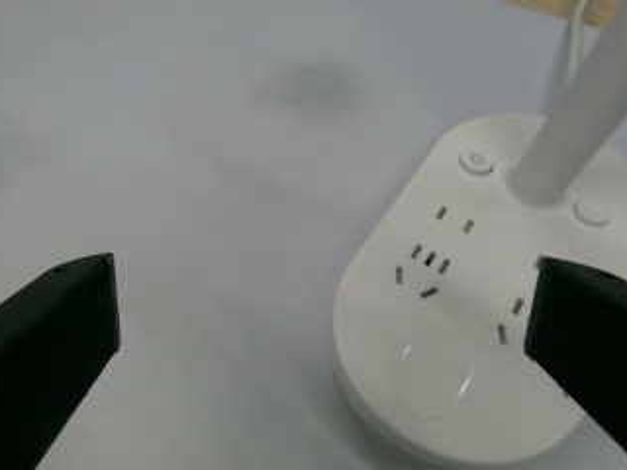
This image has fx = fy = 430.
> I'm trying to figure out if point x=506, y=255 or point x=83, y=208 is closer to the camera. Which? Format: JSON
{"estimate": "point x=506, y=255"}
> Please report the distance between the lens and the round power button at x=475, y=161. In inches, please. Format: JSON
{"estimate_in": 8.4}
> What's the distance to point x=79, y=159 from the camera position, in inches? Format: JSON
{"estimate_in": 10.1}
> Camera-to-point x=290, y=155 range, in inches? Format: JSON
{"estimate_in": 10.1}
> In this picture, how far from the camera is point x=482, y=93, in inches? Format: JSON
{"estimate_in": 11.1}
